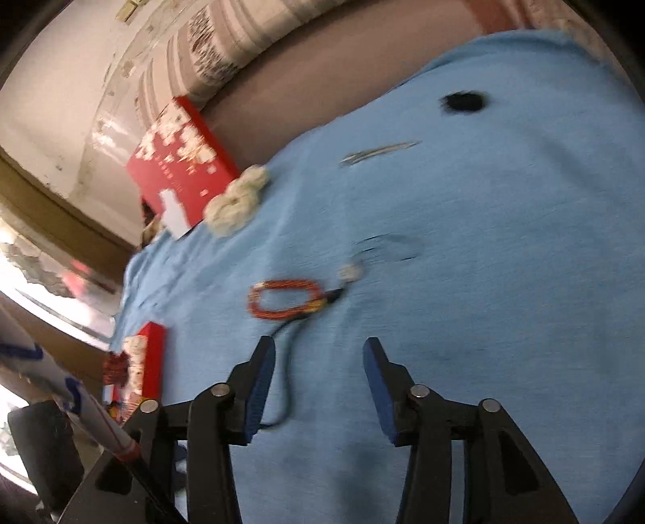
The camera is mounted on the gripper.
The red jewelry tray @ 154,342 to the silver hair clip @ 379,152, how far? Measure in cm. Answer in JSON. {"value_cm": 39.1}
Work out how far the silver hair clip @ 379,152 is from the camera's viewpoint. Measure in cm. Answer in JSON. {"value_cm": 22.0}
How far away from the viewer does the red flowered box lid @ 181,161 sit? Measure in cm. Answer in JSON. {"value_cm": 37.5}
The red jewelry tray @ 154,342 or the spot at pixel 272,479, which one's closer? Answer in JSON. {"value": "spot at pixel 272,479"}
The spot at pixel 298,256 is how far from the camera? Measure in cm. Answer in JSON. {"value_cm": 21.6}
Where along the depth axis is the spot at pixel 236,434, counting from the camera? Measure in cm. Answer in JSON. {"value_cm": 6.2}
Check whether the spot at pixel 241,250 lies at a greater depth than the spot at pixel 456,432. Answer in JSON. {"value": true}
